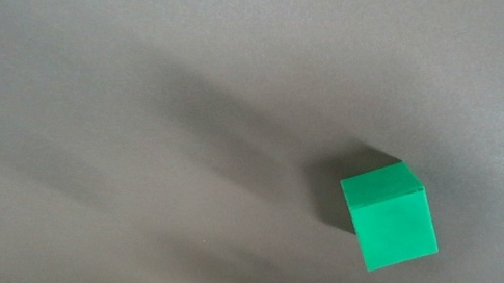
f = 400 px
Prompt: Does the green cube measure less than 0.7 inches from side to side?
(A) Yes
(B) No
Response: (B)

